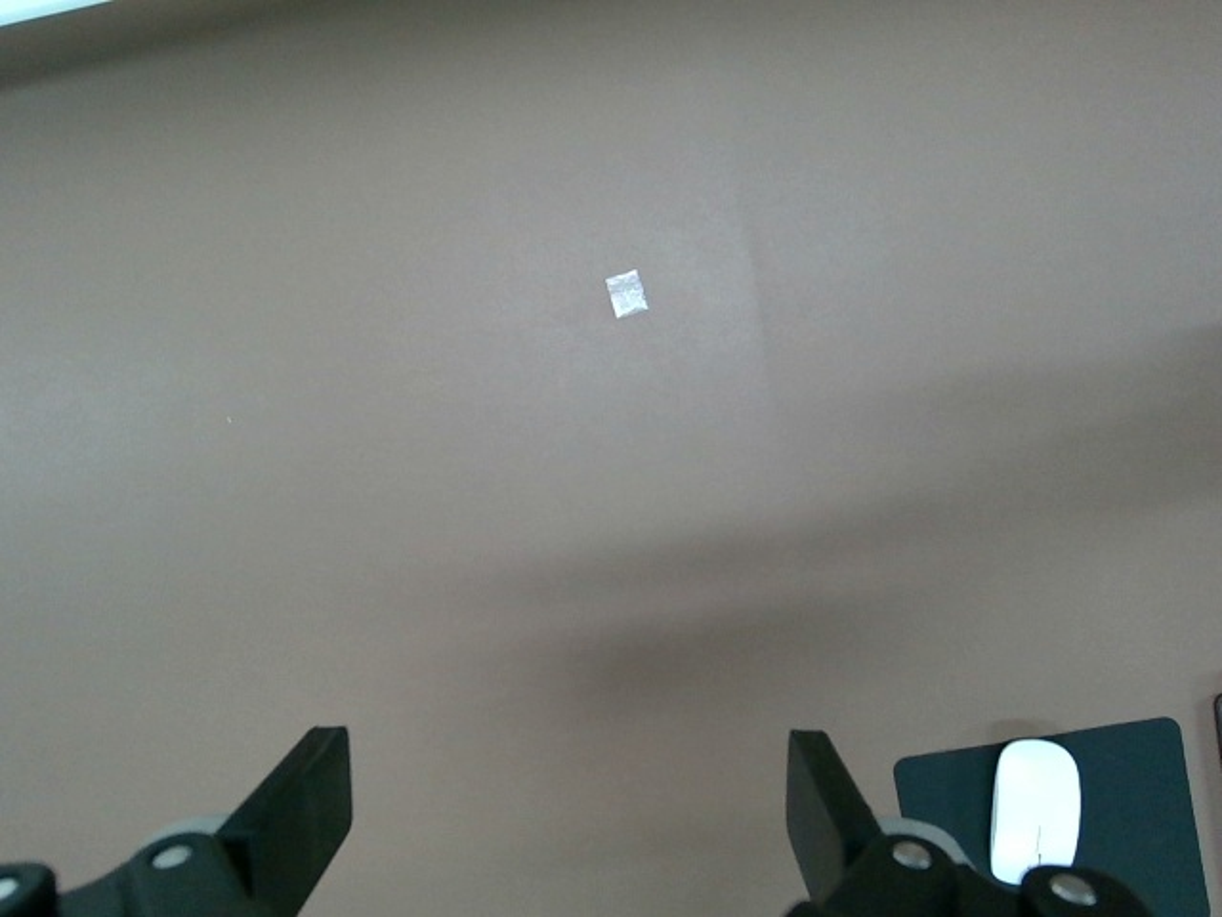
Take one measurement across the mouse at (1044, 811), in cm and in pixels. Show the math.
True span ~ 5.9 cm
Edge pixels: (993, 811), (1079, 811)
Span in the image = 1079 - 993 = 86 px
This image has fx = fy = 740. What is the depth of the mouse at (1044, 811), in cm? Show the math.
Distance = focal length * true span / span in the image = 740 * 5.9 / 86 = 50.8 cm
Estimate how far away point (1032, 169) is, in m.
0.503
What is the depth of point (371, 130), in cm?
53.9
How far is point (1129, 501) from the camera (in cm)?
52.1
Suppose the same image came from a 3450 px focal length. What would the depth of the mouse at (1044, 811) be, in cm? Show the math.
Distance = focal length * true span / span in the image = 3450 * 5.9 / 86 = 236.7 cm
